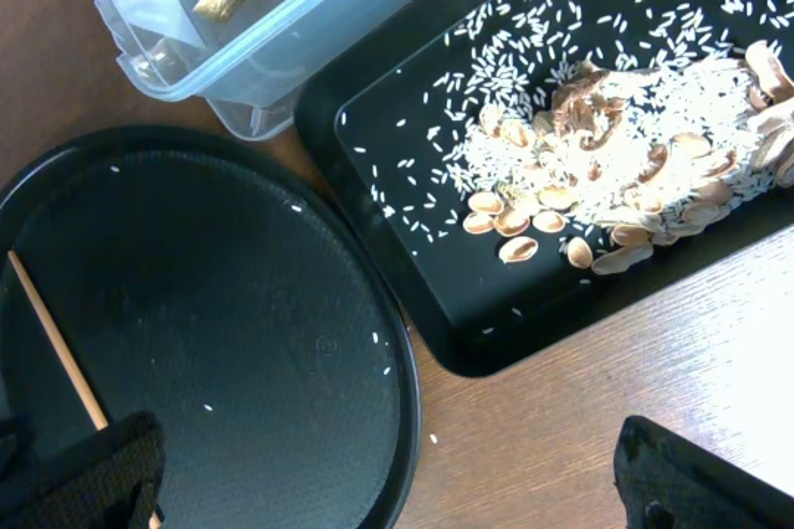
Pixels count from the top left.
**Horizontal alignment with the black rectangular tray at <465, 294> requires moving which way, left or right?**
Right

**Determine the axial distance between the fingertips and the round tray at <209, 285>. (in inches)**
8.7 in

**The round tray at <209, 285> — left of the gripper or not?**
Yes

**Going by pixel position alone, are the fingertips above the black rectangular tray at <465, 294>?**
No

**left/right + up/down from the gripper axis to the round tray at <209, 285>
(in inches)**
4.9 in left, 3.1 in down

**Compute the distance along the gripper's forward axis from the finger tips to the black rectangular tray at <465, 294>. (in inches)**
7.4 in

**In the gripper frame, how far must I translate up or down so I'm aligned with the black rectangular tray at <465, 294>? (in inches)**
2.7 in down

